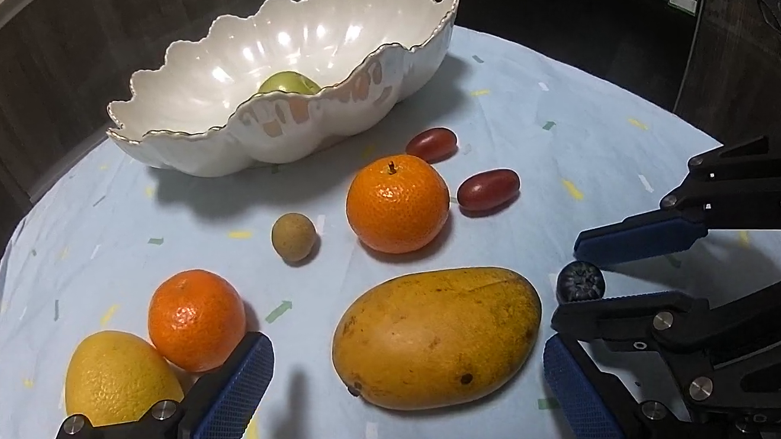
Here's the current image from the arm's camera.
**Question:** In a depth map where nearer surfaces are rendered brighter, which of the tangerine at (398, 200) or the lemon at (118, 376) would appear brighter?
(A) the tangerine
(B) the lemon
**Answer:** (B)

**Question:** When the lemon at (118, 376) and the tangerine at (398, 200) are slid together sideways, which edge of the tangerine at (398, 200) makes contact, right or left?
(A) right
(B) left
**Answer:** (B)

**Question:** Which half of the photo, left or right, would you crop off to get rid of the lemon at (118, 376)?
(A) left
(B) right
**Answer:** (A)

**Question:** Suppose a depth sensor read the lemon at (118, 376) as exactly as far away as the tangerine at (398, 200), and the reading for the tangerine at (398, 200) was accurate. Was the reading for the lemon at (118, 376) too low or too high?
(A) too low
(B) too high
**Answer:** (B)

